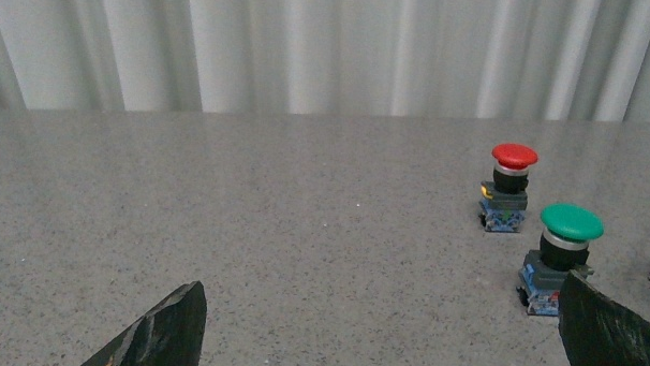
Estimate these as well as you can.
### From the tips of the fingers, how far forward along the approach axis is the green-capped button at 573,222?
Something like 15.7 centimeters.

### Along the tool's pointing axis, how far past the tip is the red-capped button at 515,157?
25.2 centimeters.

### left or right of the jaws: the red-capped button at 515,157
Going by the photo, right.

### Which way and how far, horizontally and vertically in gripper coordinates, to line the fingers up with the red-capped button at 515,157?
In the gripper's frame, pointing the fingers straight at the red-capped button at 515,157 calls for a shift of 14.2 centimeters to the right and 8.1 centimeters down.

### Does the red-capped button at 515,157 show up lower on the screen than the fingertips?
No.

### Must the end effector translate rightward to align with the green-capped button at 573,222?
Yes.

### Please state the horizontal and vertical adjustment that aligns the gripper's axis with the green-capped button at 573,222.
Move 14.7 centimeters to the right and 8.5 centimeters down.

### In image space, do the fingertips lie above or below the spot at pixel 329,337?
In the image, the fingertips are above the spot at pixel 329,337.

